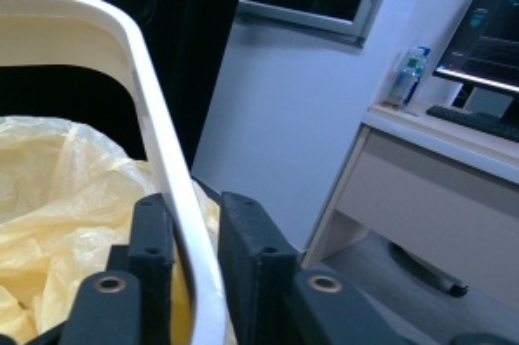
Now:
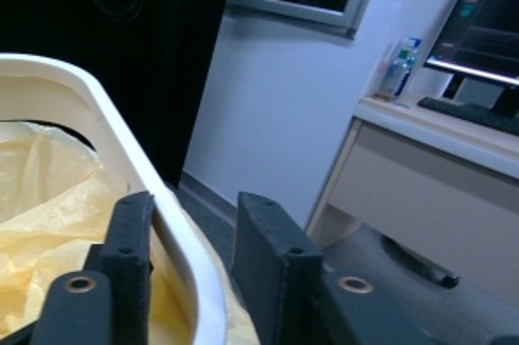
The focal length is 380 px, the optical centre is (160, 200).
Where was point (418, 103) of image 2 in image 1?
[427, 112]
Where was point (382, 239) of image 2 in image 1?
[390, 246]
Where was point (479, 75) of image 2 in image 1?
[488, 84]
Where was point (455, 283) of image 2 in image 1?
[463, 292]
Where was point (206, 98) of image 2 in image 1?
[215, 104]
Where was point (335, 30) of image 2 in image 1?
[344, 38]
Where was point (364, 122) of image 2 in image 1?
[373, 129]
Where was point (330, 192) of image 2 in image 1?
[337, 198]
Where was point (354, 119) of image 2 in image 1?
[362, 126]
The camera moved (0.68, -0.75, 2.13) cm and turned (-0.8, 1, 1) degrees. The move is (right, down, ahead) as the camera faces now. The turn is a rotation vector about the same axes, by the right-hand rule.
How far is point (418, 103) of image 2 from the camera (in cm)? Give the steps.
In image 1: (427, 112)
Lens distortion: small
Corrected for the turn = (427, 112) rotated by (0.8, -1, -1) degrees = (416, 103)
Parallax in x = 416 - 418 = -2 px, too small to triangulate
Depth by eye ≈ 133.7 cm
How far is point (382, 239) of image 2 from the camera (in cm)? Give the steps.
In image 1: (390, 246)
Lens distortion: small
Corrected for the turn = (390, 246) rotated by (0.8, -1, -1) degrees = (381, 236)
Parallax in y = 236 - 239 = -3 px, too small to triangulate
Depth by eye ≈ 187.6 cm
